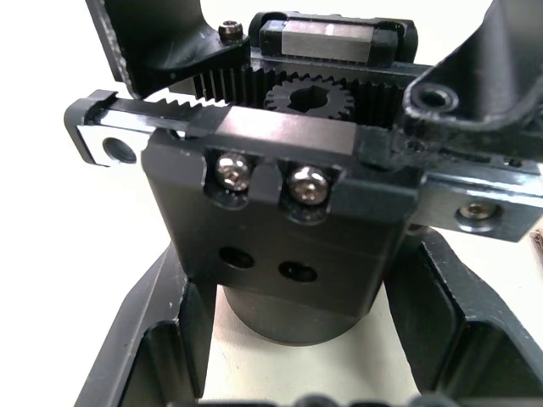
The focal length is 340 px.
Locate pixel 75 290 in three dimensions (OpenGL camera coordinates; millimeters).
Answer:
(-56, -26, -95)

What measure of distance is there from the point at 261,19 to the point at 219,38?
0.013m

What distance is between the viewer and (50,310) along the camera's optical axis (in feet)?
0.300

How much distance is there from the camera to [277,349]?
0.088m

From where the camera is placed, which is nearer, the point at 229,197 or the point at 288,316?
the point at 229,197

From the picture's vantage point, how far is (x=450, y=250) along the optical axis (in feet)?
0.221

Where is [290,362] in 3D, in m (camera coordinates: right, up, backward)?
(0.006, -0.042, -0.085)

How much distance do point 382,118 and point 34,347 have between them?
10.2 centimetres

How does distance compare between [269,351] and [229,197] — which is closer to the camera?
[229,197]

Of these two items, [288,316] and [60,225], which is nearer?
[288,316]

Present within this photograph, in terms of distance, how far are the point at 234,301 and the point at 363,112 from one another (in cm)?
5.4

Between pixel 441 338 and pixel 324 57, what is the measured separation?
59 millimetres

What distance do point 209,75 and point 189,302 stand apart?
0.045m

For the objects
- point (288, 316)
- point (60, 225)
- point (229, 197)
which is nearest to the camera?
point (229, 197)

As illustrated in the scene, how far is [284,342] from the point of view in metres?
0.087

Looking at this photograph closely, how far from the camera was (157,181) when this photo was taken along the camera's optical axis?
0.049 metres

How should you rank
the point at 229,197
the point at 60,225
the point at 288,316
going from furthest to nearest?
1. the point at 60,225
2. the point at 288,316
3. the point at 229,197

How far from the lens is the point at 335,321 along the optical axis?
0.250ft

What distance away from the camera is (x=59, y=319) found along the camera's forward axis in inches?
3.53

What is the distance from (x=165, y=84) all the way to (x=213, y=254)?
0.032 m

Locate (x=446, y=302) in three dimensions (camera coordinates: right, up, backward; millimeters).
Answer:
(32, -18, -59)

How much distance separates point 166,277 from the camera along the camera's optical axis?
0.066m

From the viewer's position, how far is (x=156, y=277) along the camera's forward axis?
0.218 feet
